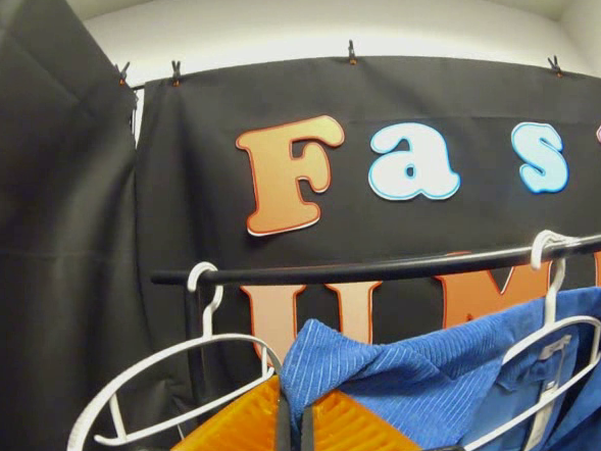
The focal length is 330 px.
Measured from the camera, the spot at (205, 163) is 0.776 meters away.
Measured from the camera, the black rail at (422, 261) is 0.245 meters away.
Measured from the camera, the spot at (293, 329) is 0.696 meters away.
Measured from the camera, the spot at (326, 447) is 0.079 meters away.
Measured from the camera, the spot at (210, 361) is 0.722 meters away.
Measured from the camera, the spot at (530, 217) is 0.648 meters away.
